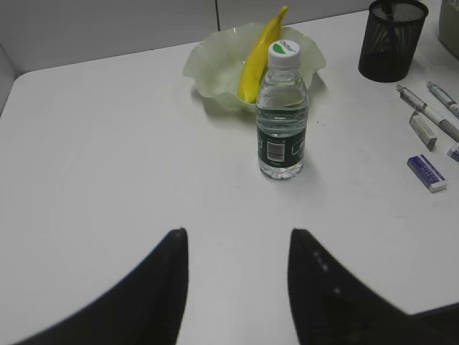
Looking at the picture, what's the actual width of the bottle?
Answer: approx. 5.6cm
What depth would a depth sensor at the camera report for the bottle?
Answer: approx. 37.6cm
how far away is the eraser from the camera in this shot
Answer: approx. 42.6cm
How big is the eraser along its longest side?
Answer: approx. 5.1cm
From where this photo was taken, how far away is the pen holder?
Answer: approx. 52.1cm
